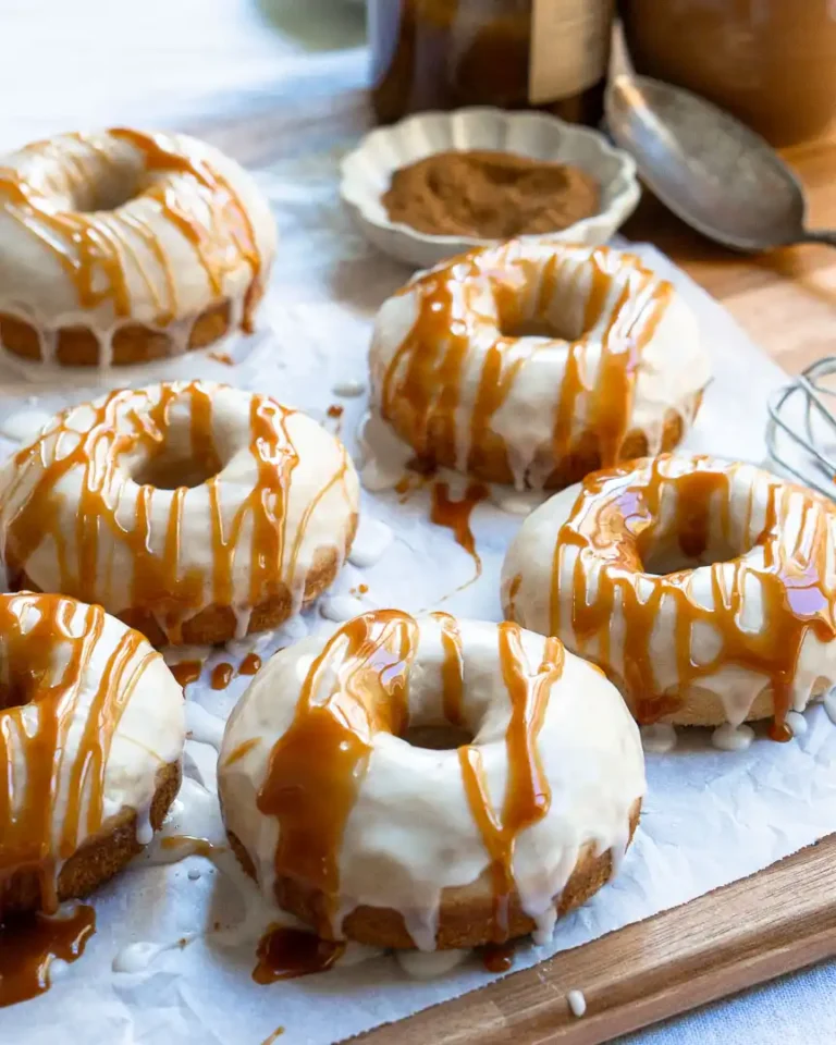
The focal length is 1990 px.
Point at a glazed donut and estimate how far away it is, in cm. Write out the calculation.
Location: (423, 802)
Endpoints: (221, 779), (642, 786)
Span in the image = sqrt((642 - 221)^2 + (786 - 779)^2) = 421 px
Actual span: about 8.0 cm
Depth = focal length * actual span / span in the image = 1990 * 8.0 / 421 = 37.8 cm
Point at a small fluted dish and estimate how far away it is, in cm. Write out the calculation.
Location: (492, 137)
Endpoints: (342, 181), (634, 166)
Span in the image = sqrt((634 - 342)^2 + (181 - 166)^2) = 292 px
Actual span: about 8.6 cm
Depth = focal length * actual span / span in the image = 1990 * 8.6 / 292 = 58.6 cm
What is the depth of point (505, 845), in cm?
37.2
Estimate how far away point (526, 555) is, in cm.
43.6
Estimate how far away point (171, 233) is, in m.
0.509
